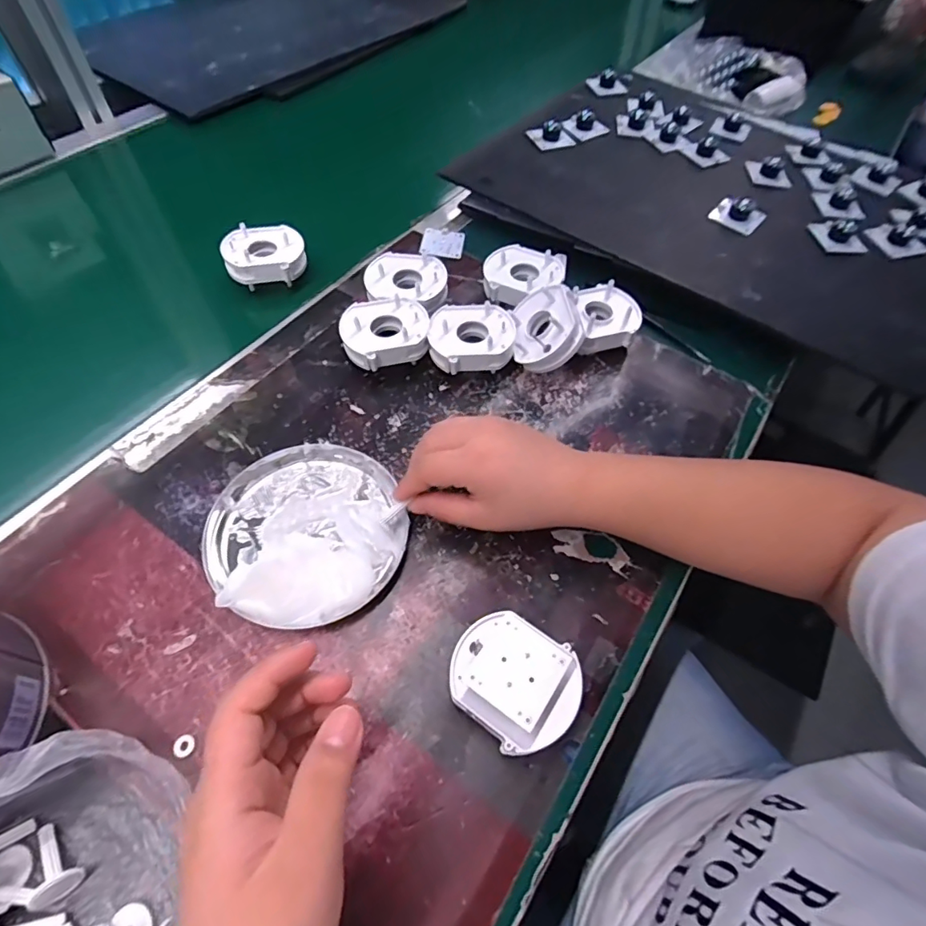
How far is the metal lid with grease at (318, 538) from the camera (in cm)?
33.5
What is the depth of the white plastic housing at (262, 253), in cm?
47.3
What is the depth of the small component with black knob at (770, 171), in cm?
55.4
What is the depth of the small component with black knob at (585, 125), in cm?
60.2
